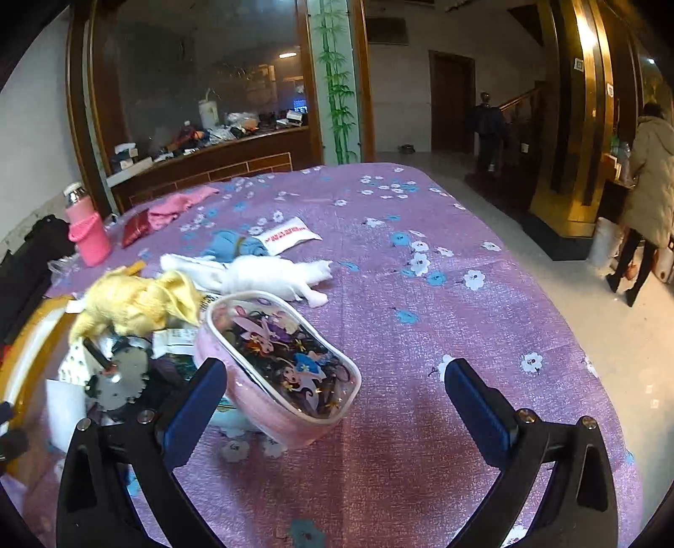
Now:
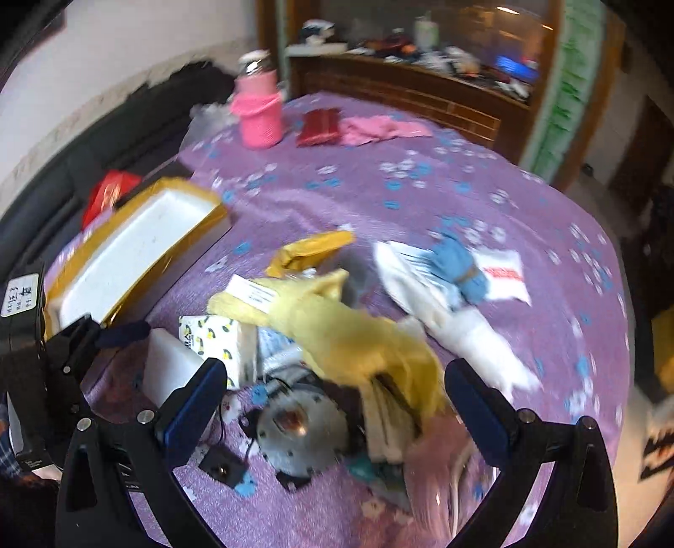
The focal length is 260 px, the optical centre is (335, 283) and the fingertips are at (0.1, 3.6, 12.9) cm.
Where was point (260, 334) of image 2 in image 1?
[100, 343]
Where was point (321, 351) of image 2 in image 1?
[117, 313]
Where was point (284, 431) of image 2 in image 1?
[109, 381]
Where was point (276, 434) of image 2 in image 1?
[106, 387]
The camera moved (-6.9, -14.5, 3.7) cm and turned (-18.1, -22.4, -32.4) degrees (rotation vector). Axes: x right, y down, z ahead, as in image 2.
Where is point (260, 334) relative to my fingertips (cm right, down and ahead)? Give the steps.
In image 1: (100, 343)
Lens distortion: too large to triangulate
Depth by eye ≈ 19.9 cm
Right of the camera ≈ -6.1 cm
Down from the camera ≈ 4.0 cm
Offset = (right, down, depth) - fingertips = (-6.1, 4.0, 19.9) - (0.1, 3.6, 12.9) = (-6.2, 0.4, 7.0) cm
Would closing now pinch that exact spot? no
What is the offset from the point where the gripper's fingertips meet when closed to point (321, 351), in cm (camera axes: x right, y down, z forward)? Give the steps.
In image 1: (117, 313)
Lens distortion: too large to triangulate
Depth by eye ≈ 13.5 cm
Right of the camera = (x - centre x) × depth / focal length = (321 - 335) × 13.5 / 260 = -0.7 cm
Down from the camera = (y - centre y) × depth / focal length = (351 - 283) × 13.5 / 260 = 3.5 cm
Offset = (right, down, depth) - fingertips = (-0.7, 3.5, 13.5) - (0.1, 3.6, 12.9) = (-0.8, -0.1, 0.6) cm
Would closing now pinch that exact spot? maybe
